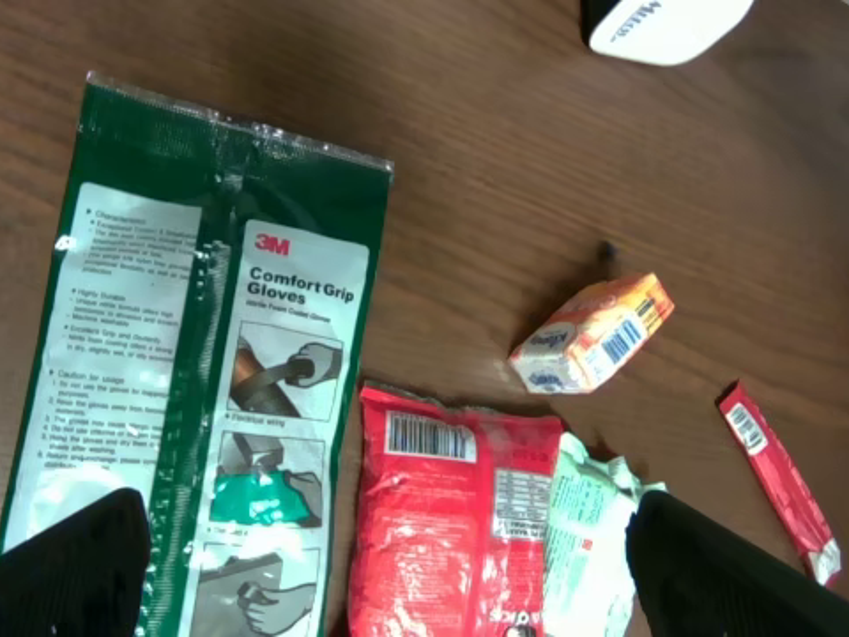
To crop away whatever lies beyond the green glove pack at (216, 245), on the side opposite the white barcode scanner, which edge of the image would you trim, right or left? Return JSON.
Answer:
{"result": "left"}
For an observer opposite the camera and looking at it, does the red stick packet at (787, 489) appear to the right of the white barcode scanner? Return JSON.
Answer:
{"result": "no"}
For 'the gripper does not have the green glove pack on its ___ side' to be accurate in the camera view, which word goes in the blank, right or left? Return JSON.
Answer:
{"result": "right"}
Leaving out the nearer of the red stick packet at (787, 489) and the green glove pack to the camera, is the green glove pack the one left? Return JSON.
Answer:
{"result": "no"}
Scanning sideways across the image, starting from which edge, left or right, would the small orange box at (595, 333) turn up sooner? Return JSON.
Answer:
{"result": "right"}
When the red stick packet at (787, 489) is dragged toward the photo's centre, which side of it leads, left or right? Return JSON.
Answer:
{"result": "left"}
